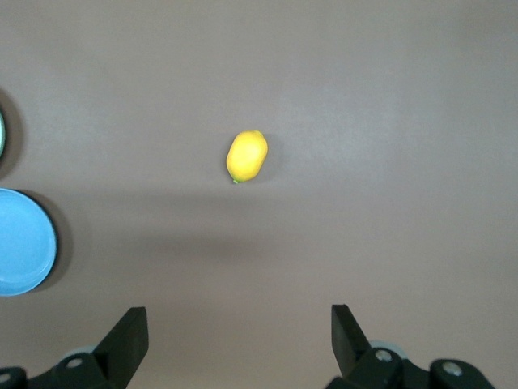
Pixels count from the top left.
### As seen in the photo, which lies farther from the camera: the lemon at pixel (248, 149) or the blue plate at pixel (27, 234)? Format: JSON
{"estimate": "blue plate"}

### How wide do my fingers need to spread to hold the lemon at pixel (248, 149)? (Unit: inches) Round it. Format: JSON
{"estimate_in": 2}

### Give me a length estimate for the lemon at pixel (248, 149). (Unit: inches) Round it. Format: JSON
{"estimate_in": 4}

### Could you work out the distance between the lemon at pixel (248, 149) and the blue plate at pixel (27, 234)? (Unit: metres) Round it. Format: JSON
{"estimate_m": 0.44}

